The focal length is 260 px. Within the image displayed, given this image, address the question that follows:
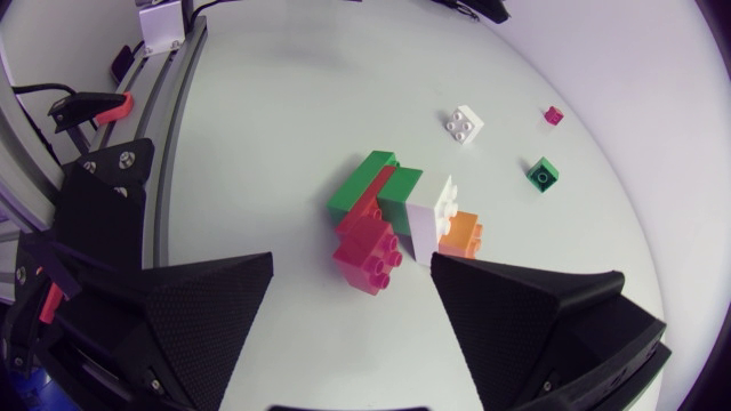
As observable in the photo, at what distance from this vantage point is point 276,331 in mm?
140

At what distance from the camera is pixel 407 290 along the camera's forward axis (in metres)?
0.173

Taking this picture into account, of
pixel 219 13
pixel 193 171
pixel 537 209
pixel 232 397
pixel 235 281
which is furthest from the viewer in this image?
pixel 219 13

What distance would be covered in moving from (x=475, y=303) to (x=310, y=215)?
5.41 inches

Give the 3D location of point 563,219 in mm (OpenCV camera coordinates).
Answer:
(270, 36, 257)

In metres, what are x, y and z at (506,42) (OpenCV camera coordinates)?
(0.532, -0.528, 0.693)

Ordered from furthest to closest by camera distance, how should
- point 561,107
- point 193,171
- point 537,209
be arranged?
point 561,107 > point 537,209 > point 193,171

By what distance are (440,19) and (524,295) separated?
0.766 m

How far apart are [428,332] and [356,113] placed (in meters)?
0.214

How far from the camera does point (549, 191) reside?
10.98 inches

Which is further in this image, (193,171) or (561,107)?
(561,107)

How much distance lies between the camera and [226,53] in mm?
285

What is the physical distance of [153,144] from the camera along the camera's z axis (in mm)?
146

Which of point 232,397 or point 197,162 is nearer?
point 232,397

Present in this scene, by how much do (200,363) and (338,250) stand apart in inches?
3.65

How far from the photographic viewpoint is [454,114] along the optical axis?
0.266m

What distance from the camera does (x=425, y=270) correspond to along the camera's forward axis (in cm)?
18.5

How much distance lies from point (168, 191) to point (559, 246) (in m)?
0.395

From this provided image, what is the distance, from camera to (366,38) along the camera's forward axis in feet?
1.241

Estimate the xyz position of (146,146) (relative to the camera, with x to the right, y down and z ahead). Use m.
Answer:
(-0.145, -0.032, 0.136)

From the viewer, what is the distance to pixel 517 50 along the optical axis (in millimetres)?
662

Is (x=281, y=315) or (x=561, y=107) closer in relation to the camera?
(x=281, y=315)

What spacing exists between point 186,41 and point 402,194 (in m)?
0.305
